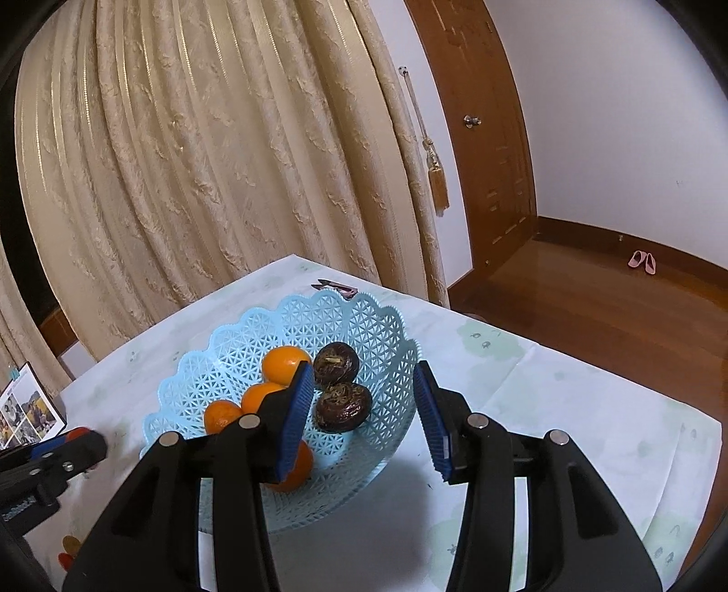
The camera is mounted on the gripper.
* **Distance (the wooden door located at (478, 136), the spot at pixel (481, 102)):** 250 millimeters.
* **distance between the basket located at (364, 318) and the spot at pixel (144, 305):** 647 millimeters.
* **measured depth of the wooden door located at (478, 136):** 1258 millimeters.
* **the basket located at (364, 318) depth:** 225 millimeters.
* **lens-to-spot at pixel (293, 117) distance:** 660 millimeters.
